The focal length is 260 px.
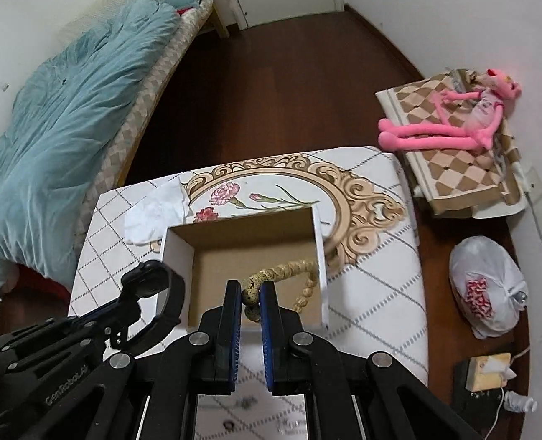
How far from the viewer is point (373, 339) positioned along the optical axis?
9.76 inches

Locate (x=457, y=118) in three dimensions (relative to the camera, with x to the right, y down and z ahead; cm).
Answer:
(59.7, -31.8, 60.8)

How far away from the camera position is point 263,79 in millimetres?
1297

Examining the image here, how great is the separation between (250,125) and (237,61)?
731 mm

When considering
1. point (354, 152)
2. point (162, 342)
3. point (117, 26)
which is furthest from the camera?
point (117, 26)

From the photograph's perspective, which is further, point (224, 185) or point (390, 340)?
point (224, 185)

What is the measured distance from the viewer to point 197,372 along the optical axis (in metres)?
0.065

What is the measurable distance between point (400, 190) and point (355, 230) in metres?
0.092

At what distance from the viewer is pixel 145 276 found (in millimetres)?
168

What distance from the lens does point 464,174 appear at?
1.739 ft

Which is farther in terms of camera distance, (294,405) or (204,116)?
(204,116)

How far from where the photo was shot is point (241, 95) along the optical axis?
1.261 meters

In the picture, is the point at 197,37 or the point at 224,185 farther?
the point at 197,37

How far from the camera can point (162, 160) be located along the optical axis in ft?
3.781

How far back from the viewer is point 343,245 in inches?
12.14

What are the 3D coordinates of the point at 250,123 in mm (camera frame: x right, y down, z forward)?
(-91, -447, 1131)

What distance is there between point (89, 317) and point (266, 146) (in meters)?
0.984

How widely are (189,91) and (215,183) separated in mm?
1341

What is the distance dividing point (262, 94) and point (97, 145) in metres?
0.937

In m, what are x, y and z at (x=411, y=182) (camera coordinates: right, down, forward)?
(0.394, -0.104, 0.637)

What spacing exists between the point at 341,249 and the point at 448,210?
1.400 ft

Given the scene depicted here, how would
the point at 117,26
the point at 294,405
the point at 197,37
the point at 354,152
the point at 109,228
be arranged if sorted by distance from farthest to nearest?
the point at 197,37 > the point at 117,26 > the point at 109,228 > the point at 354,152 > the point at 294,405

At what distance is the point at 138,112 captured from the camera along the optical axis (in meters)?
0.649
